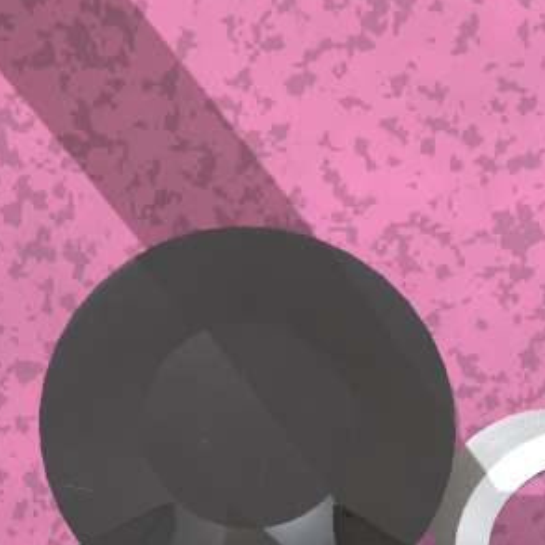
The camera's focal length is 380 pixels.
point (x=432, y=413) z distance from camera (inches):
5.8
the plate at (x=248, y=410) range from camera (inches):
6.3
depth to point (x=144, y=105) (inches):
7.0
